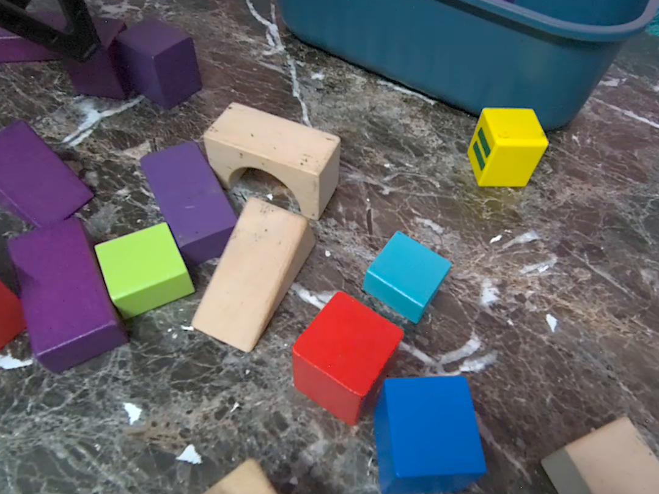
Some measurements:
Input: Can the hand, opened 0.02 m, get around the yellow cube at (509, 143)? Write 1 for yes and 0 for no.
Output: 0
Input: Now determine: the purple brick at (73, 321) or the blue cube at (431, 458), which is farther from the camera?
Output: purple brick
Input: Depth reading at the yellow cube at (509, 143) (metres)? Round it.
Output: 0.21
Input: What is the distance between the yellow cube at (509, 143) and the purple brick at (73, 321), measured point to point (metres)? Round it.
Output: 0.21
